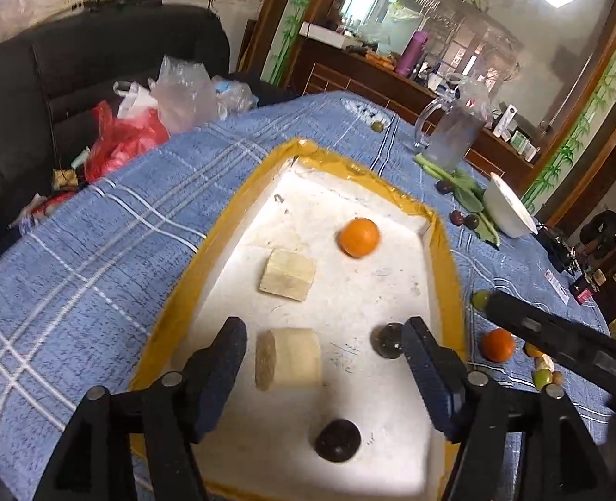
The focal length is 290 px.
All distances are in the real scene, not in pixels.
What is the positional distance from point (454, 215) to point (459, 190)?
4.41 inches

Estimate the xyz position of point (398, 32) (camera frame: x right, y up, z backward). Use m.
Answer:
(0.416, 1.043, -1.012)

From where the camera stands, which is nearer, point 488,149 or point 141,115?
point 141,115

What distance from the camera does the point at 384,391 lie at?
17.8cm

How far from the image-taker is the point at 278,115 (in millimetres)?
402

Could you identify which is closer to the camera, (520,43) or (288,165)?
(288,165)

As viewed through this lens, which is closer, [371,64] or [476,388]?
[476,388]

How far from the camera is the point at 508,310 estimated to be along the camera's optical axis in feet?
0.402

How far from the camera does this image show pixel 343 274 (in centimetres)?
24.2

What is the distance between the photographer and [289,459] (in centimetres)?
13.0

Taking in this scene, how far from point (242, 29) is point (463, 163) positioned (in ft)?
4.620

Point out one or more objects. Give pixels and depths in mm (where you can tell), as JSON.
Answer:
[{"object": "glass jug", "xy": [454, 134]}, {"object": "black sofa", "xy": [26, 87]}, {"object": "white foam tray", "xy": [447, 286], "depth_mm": 234}]

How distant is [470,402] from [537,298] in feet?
1.386

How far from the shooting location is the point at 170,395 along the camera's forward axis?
6.7cm

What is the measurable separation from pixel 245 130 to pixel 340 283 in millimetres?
231

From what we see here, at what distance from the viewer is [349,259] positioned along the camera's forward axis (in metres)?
0.257

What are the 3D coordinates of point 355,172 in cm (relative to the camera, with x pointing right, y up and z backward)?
(5.1, 8.4, -29.7)

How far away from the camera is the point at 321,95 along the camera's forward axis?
0.555m
